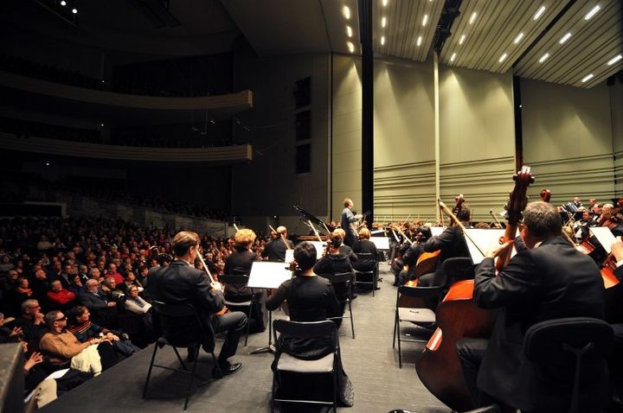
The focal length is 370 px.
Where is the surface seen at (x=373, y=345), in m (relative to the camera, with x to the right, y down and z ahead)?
(0.72, 1.62, 4.33)

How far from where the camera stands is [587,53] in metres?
9.55

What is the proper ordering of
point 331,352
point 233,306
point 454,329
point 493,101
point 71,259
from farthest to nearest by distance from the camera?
1. point 493,101
2. point 71,259
3. point 233,306
4. point 331,352
5. point 454,329

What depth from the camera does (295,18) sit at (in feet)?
49.1

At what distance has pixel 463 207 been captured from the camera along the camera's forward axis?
14.3 ft

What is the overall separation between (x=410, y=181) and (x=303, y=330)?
1232cm

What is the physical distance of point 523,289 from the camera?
65.9 inches

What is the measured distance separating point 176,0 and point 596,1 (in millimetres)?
15913

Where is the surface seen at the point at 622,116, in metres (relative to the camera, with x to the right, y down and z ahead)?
(8.37, -2.43, 9.98)

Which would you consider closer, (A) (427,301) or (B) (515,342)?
(B) (515,342)

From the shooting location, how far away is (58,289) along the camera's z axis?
6.05m

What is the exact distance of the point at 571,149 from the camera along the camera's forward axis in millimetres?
11094

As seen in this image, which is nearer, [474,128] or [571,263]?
[571,263]

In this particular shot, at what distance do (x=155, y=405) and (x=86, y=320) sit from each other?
2.47 meters

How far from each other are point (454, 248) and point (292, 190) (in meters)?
13.9

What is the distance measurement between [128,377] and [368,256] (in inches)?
162

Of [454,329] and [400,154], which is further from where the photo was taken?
[400,154]

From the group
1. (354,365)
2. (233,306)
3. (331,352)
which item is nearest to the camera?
(331,352)

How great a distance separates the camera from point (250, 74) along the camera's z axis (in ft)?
63.3

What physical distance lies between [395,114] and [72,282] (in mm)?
12079

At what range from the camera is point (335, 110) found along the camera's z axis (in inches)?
654

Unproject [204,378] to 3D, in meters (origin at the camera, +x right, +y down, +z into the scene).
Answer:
(-1.02, 1.64, 3.53)

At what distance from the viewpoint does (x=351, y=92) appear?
53.1 ft
